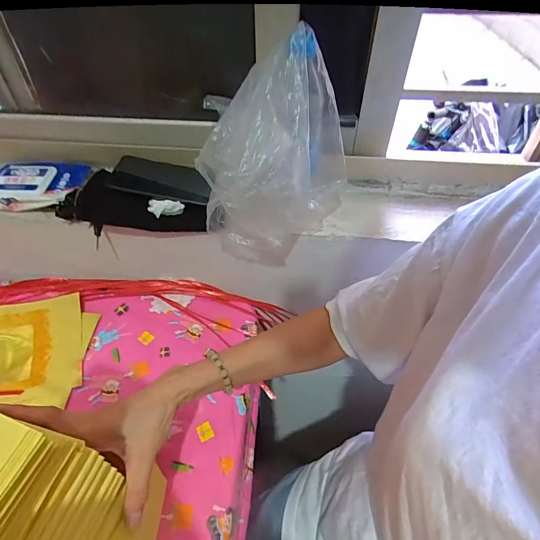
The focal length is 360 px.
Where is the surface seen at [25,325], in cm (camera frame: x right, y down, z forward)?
(-37.0, 8.3, 54.2)

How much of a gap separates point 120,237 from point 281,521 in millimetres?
480

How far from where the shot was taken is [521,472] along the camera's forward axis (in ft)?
0.59

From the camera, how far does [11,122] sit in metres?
0.54

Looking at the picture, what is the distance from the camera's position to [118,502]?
31.9 centimetres

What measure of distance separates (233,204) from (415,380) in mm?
252

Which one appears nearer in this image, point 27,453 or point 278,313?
point 27,453

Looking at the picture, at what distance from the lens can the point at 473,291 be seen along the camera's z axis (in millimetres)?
263

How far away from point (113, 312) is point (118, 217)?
0.17 meters

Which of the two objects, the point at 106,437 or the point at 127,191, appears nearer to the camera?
the point at 106,437

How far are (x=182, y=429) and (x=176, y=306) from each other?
0.19 metres

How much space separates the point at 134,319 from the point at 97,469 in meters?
0.29

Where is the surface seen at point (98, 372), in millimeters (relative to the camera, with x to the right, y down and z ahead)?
(-242, 145, 506)

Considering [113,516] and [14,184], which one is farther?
[14,184]

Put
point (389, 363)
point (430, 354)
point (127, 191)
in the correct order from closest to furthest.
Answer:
1. point (430, 354)
2. point (389, 363)
3. point (127, 191)

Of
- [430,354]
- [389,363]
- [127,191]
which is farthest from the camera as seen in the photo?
[127,191]

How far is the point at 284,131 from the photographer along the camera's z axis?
37.2 centimetres

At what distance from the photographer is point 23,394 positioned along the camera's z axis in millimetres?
469

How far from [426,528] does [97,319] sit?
50.6 cm

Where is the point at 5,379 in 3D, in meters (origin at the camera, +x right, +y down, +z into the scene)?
(-0.360, 0.150, 0.487)

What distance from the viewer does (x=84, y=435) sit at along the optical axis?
13.19 inches

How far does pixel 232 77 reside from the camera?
397mm

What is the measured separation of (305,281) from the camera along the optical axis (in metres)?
0.58
